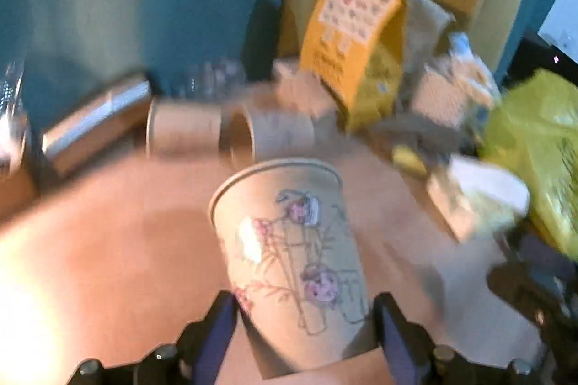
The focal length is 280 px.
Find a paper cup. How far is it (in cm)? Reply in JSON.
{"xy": [277, 216], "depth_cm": 11.0}
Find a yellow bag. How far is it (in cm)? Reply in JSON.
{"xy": [354, 39], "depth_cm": 29.5}
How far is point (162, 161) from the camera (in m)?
0.299
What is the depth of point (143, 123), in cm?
29.8
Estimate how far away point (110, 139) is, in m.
0.273
